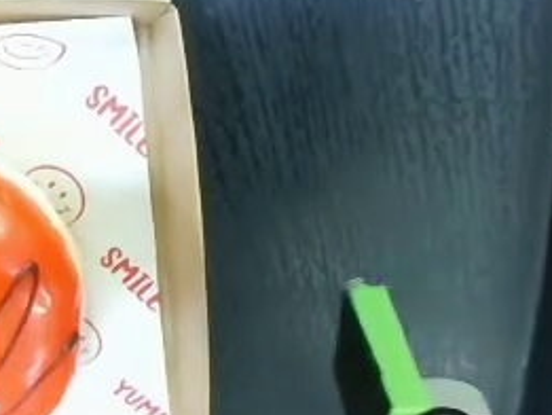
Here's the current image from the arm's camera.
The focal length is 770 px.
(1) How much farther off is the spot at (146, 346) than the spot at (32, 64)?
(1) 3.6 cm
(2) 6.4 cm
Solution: (1)
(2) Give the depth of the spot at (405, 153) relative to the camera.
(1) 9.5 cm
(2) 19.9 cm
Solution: (2)
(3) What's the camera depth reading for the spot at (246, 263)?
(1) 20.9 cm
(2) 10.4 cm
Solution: (1)
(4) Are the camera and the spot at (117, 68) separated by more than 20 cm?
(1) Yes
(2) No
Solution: (2)
